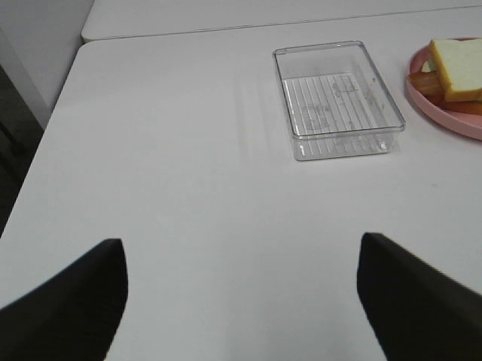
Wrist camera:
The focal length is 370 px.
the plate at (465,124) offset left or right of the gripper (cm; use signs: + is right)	+28
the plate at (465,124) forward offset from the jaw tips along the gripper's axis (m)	0.34
